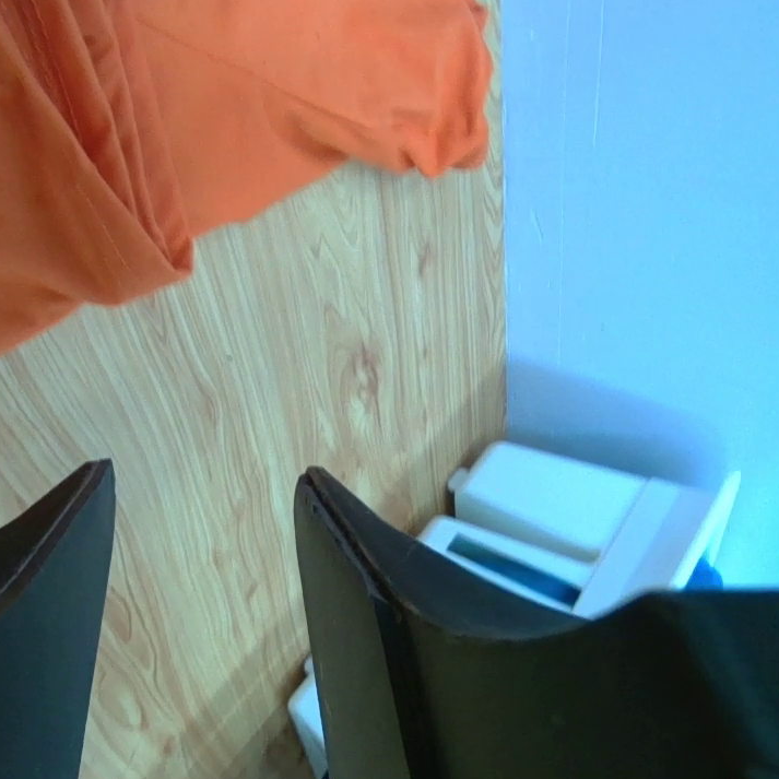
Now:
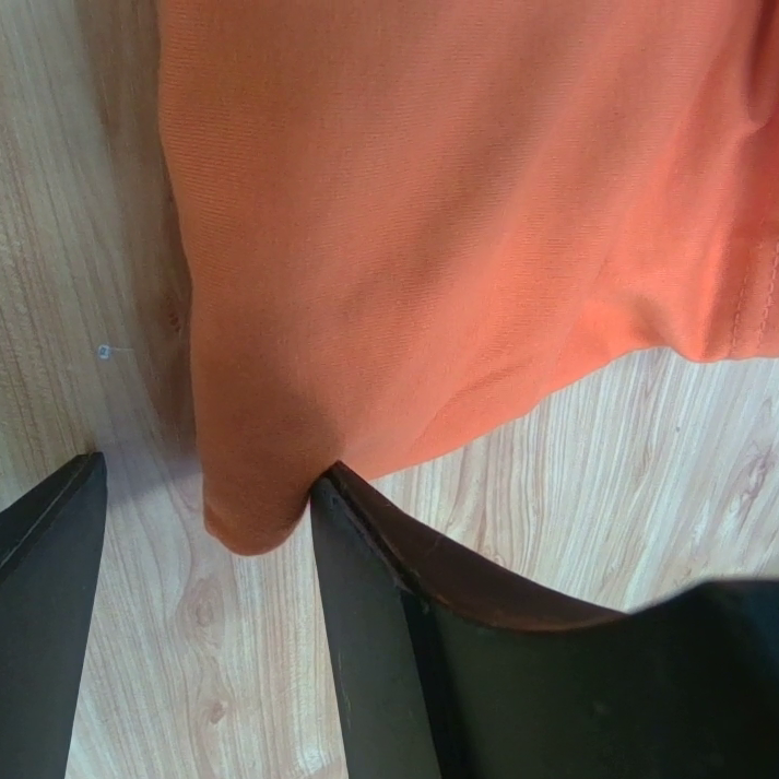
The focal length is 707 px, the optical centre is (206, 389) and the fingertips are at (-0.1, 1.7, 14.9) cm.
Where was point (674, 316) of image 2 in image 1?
[48, 275]
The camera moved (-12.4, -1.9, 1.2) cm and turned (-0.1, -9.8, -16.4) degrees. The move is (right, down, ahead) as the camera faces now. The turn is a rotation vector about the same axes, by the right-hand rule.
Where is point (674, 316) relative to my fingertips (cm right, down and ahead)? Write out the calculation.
Same point in image 1: (48, 275)
Lens distortion: small
Without the rotation = (48, 275) rotated by (0.1, 9.8, 16.4) degrees = (208, 254)
Parallax in x = 208 - 674 = -466 px
Pixels from centre = 208 - 206 = 2 px
Depth = (focal length * move right - pixels from centre * move ahead) / parallax = (707 * (-12.4) - 2 * 1.2) / (-466) = (-8766.8 - 2.4) / (-466) = -8769.2 / (-466) = 18.8 cm
Right of the camera: about 12.6 cm
Down from the camera: about -2.0 cm
From the fingertips = (right, down, depth) - fingertips = (12.6, -2.0, 18.8) - (-0.1, 1.7, 14.9) = (12.7, -3.7, 3.9) cm
Would the fingertips close on that exact spot? no
